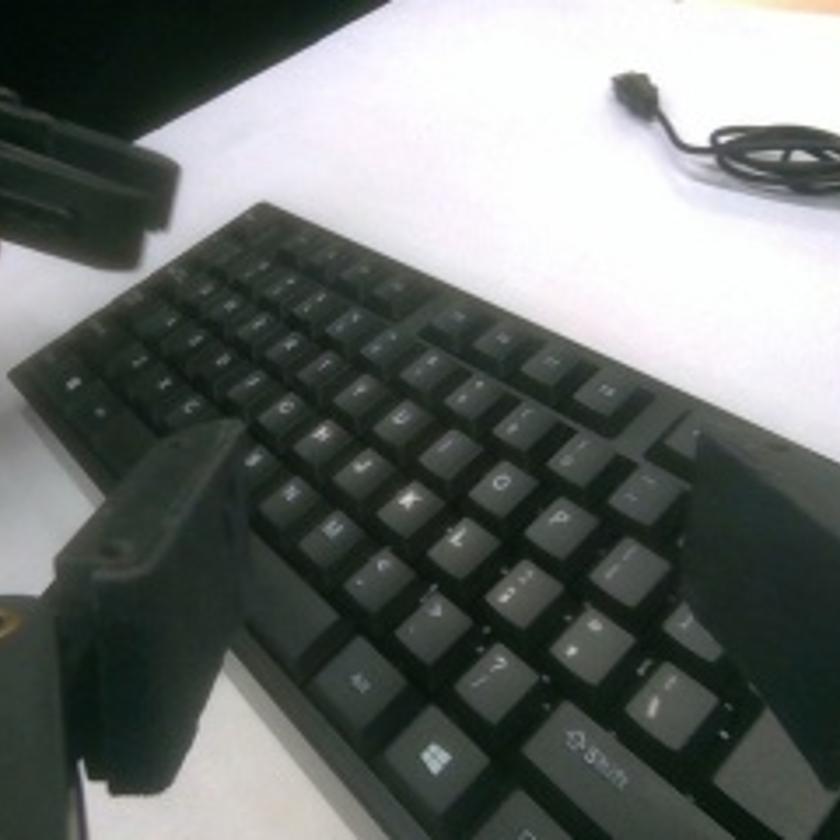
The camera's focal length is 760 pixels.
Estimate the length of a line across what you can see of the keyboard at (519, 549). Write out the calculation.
Real size: about 12.7 cm
Opposite edges: (301, 732), (699, 400)
Apparent size = sqrt((699 - 301)^2 + (732 - 400)^2) = 518 px
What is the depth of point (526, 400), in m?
0.211
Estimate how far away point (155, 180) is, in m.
0.244
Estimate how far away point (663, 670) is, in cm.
15.1
